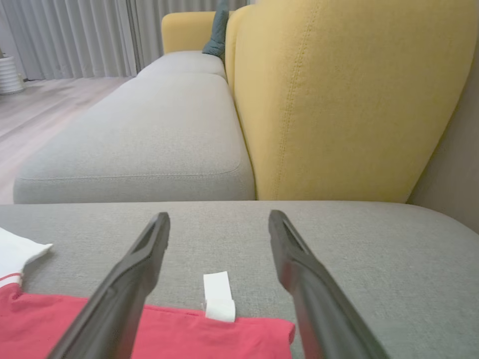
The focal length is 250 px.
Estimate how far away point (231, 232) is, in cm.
31.8
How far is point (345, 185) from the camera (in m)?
0.463
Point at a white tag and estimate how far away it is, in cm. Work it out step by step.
Location: (219, 301)
Edge pixels: (204, 296), (232, 296)
Size in pixels = 232 - 204 = 28 px
Real size: about 2.6 cm
Distance = focal length * real size / size in pixels = 250 * 2.6 / 28 = 23.2 cm
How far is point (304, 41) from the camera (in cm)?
35.5
